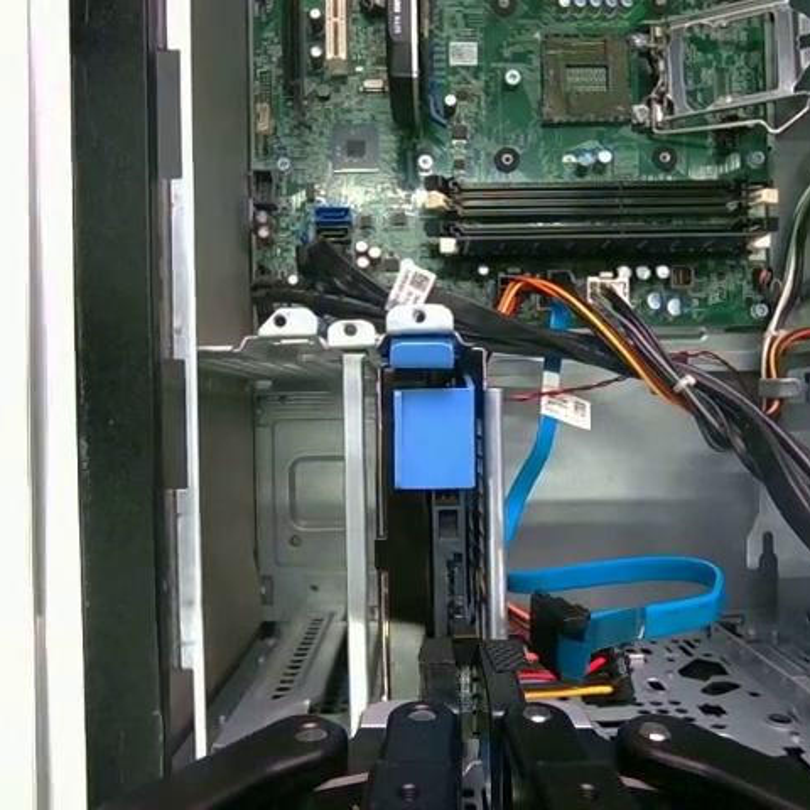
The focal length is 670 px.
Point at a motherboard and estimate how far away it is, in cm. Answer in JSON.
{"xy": [468, 139], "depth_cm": 31.8}
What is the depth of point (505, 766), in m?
0.106
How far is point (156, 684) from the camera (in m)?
0.160
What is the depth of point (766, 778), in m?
0.089
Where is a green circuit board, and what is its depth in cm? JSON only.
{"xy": [542, 76], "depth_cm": 31.7}
